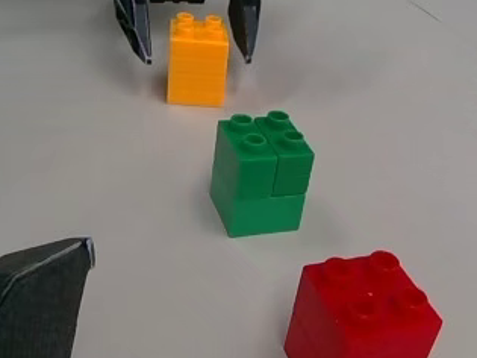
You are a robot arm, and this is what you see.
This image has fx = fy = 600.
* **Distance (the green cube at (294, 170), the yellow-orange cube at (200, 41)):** 0.11 m.
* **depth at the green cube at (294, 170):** 0.23 m.
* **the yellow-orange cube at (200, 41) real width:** 0.03 m.
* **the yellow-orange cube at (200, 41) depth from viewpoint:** 0.31 m.
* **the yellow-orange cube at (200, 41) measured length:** 0.04 m.
